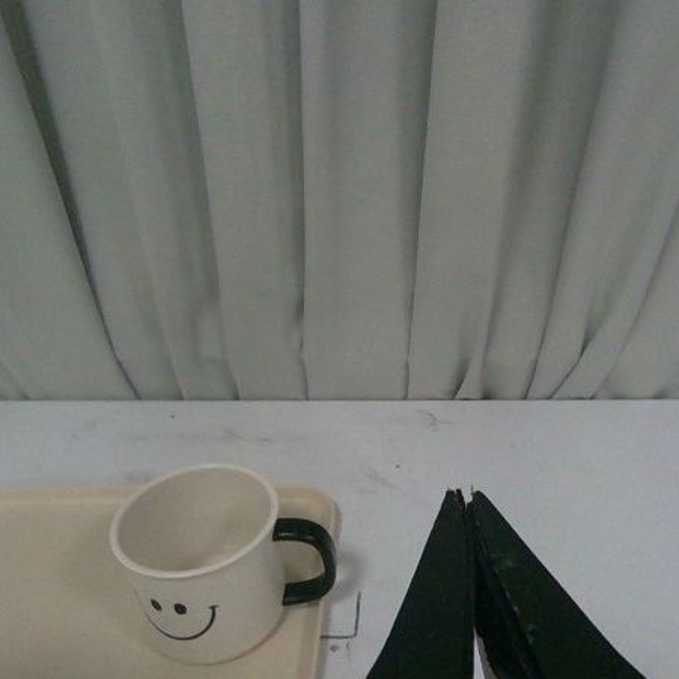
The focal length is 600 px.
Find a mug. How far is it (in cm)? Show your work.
Pixel: (202, 586)
Edges: (135, 593), (309, 520)
Apparent size = √((309 - 135)² + (593 - 520)²) = 189 px
Physical size ≈ 10.1 cm
Depth = focal length × physical size / apparent size = 600 × 10.1 / 189 = 32.1 cm
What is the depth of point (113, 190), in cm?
49.1
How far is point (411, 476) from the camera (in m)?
0.52
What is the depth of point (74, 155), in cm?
48.2
